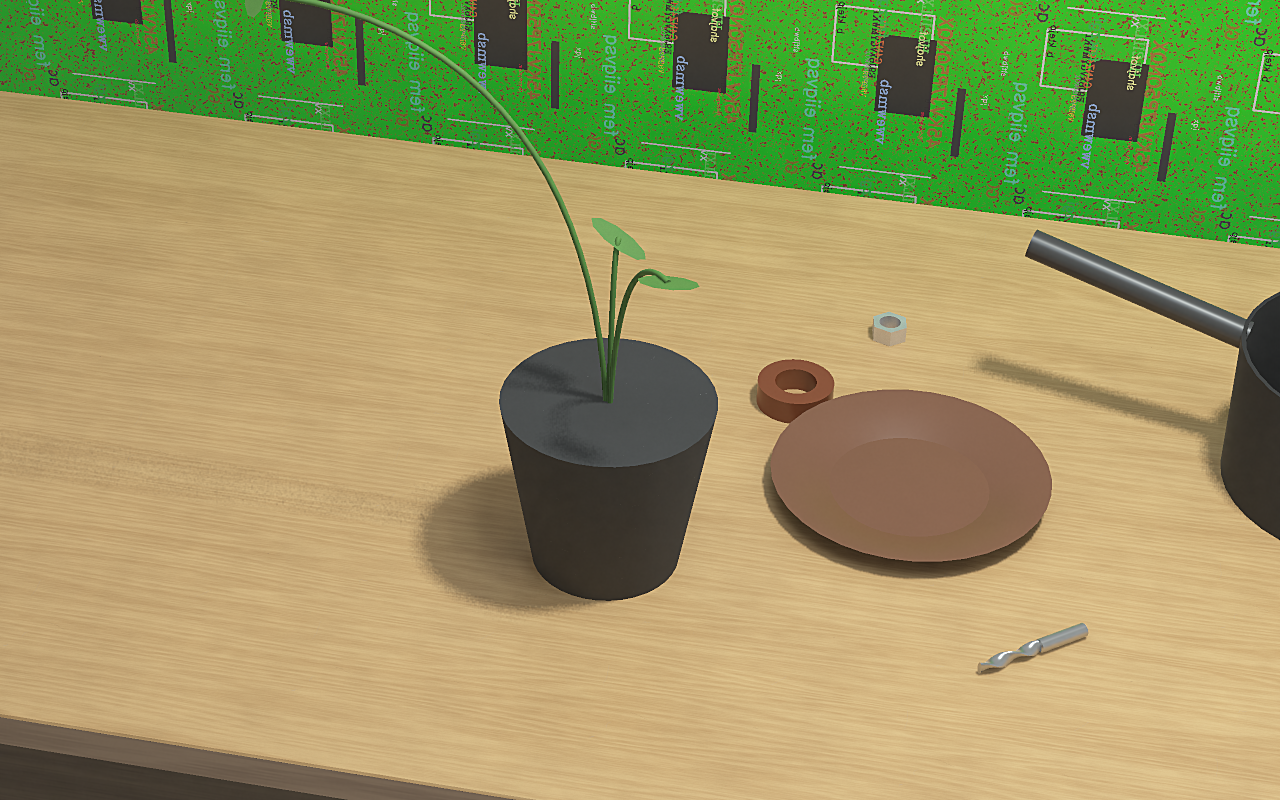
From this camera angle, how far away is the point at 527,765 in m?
1.622

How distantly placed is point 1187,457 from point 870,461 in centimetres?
24.1

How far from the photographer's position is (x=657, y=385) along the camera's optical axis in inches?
68.20

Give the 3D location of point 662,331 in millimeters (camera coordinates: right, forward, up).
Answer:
(18, 2021, 55)

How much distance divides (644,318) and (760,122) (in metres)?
0.332

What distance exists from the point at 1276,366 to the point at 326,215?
0.792 metres

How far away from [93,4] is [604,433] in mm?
912

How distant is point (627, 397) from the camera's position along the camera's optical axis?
67.72 inches

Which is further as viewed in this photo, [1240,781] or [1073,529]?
[1073,529]

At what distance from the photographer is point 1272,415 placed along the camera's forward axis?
1.785m

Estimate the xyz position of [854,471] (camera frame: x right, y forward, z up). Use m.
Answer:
(0.158, 1.873, -0.053)

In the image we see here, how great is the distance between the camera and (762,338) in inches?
79.38

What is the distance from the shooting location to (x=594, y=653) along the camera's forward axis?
67.31 inches

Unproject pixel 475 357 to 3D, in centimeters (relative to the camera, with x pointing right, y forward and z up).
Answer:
(-12.9, 198.5, 3.3)

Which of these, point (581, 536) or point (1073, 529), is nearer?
point (581, 536)

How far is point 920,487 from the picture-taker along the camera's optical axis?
185.9cm

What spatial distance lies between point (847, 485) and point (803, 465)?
36mm

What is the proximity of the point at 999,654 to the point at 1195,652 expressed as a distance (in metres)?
0.137

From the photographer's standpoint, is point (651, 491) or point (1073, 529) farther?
point (1073, 529)

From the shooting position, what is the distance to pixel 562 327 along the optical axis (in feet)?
6.633

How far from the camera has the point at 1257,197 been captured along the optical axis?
2236 millimetres
